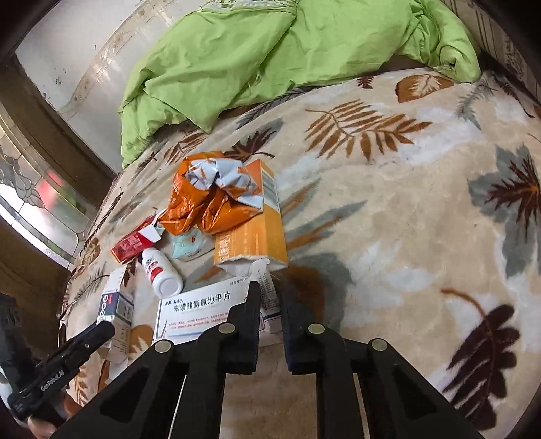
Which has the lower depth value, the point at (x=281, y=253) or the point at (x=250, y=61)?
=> the point at (x=281, y=253)
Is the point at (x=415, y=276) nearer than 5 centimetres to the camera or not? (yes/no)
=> no
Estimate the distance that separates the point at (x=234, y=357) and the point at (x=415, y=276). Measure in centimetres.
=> 11 centimetres
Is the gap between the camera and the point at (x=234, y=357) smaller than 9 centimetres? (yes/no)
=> yes
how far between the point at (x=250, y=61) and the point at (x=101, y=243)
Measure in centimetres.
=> 50 centimetres
